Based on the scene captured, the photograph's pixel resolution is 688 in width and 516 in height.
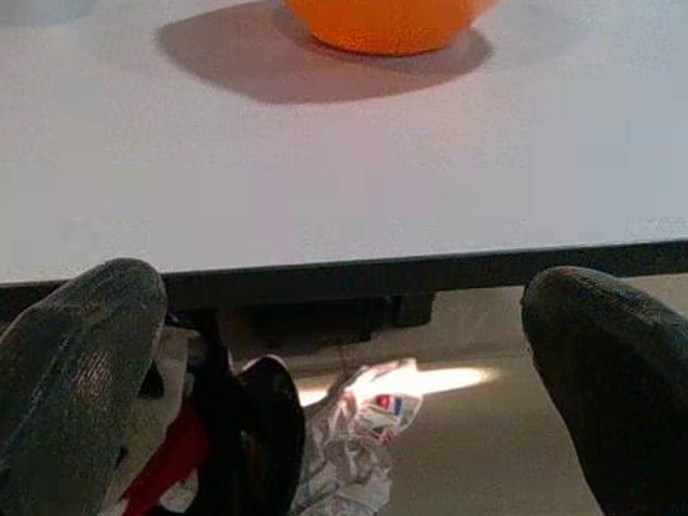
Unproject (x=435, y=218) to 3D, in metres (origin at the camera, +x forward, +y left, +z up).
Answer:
(0.213, -0.032, 0.014)

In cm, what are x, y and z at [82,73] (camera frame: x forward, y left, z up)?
(29.7, 13.4, 9.5)

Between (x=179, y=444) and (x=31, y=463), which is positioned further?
(x=179, y=444)

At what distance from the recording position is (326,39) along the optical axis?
33.3 cm

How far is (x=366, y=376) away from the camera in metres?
0.974

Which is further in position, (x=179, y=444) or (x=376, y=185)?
(x=179, y=444)

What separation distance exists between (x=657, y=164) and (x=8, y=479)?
0.257 metres

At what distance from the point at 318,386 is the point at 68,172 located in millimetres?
793

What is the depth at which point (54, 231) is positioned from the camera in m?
0.199

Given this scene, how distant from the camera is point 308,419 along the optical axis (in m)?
0.894

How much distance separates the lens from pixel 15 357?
6.5 centimetres

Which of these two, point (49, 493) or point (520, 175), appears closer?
point (49, 493)

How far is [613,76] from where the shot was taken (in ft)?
1.067

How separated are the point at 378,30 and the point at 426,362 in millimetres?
789

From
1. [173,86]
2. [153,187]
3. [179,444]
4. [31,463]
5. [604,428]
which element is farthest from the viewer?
[179,444]

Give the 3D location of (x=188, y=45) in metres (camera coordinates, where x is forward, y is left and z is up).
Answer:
(0.330, 0.087, 0.120)

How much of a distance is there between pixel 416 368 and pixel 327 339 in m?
0.159

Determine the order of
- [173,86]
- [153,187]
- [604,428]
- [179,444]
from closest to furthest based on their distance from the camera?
1. [604,428]
2. [153,187]
3. [173,86]
4. [179,444]

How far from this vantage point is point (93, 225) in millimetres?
202

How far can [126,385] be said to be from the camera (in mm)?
84

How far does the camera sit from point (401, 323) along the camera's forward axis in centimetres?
109.8

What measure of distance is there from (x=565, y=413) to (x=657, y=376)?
2.4 cm

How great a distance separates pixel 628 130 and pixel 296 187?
0.154 metres
